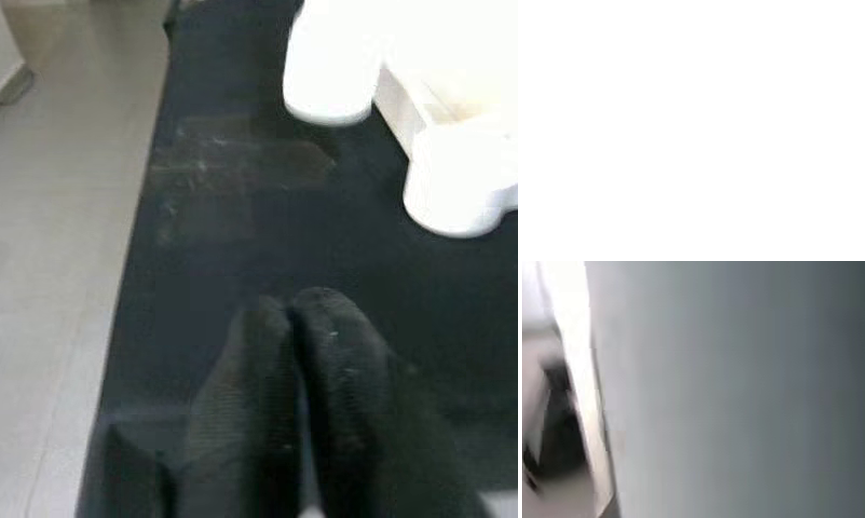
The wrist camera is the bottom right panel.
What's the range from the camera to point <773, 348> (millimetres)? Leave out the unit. 50
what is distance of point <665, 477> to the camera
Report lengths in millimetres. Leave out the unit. 62
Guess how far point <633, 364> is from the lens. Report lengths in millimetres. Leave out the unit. 59
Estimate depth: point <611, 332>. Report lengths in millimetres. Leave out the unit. 61
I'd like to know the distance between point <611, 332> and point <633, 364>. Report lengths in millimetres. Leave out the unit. 5
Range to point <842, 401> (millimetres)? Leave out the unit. 50
